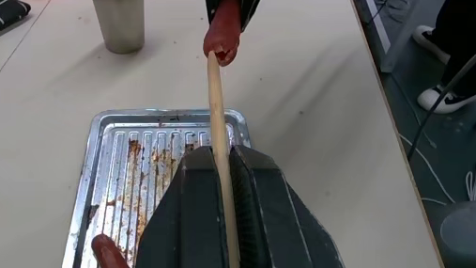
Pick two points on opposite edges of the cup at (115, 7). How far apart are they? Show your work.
True span ≈ 4.9 cm
Opposite edges: (95, 7), (143, 7)
Span in pixels = 143 - 95 = 48 px
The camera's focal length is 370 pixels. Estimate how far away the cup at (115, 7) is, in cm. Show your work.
Distance = focal length * true span / span in pixels = 370 * 4.9 / 48 = 37.8 cm
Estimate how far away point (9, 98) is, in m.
0.369
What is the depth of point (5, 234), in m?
0.269
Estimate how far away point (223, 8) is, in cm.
16.7
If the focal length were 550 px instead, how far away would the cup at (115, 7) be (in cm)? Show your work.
Distance = focal length * true span / span in pixels = 550 * 4.9 / 48 = 56.1 cm
